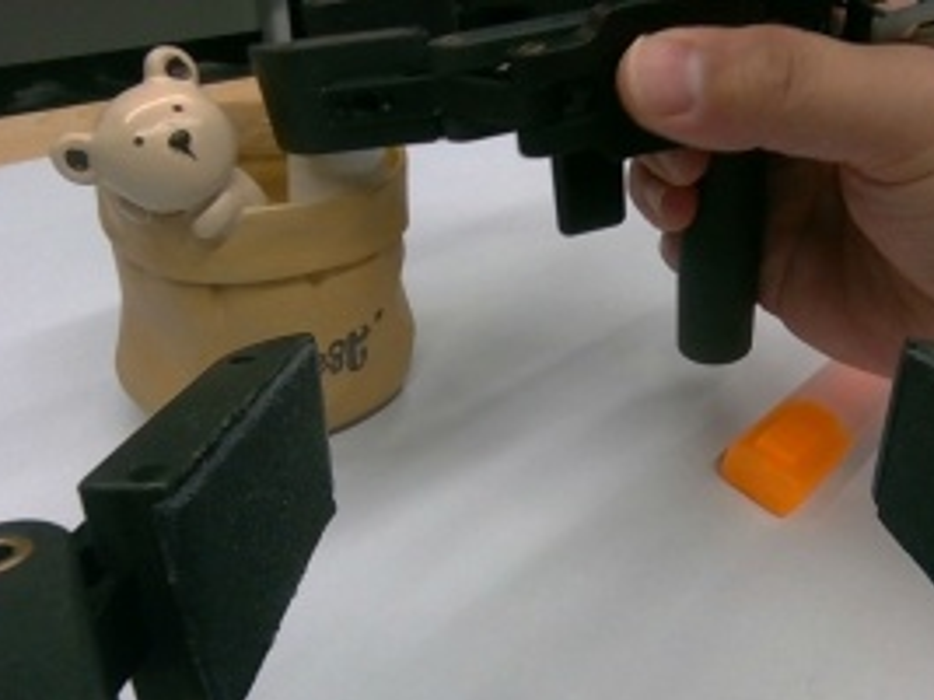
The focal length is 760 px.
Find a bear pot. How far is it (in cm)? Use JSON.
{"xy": [267, 278], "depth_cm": 18.1}
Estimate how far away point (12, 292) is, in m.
0.26
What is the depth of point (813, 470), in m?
0.23
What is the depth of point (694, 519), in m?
0.22
